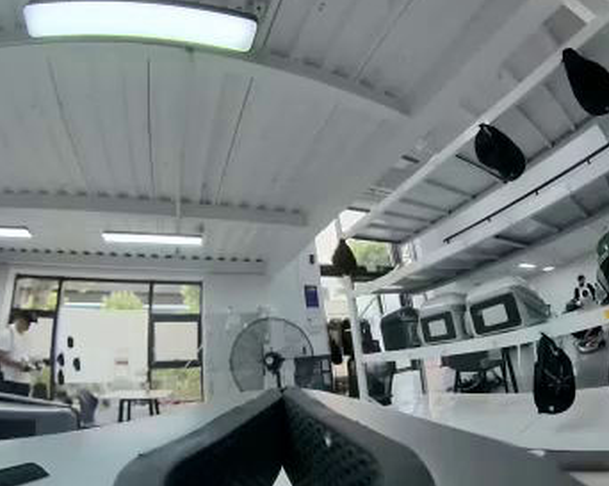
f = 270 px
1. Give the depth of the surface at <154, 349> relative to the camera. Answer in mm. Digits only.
3955
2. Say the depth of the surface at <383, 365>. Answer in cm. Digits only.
215.4
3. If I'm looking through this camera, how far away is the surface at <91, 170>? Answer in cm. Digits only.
225.4
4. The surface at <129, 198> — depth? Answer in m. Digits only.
2.750
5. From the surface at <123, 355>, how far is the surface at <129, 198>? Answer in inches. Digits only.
109.4
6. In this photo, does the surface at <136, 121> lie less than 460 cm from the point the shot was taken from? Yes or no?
yes
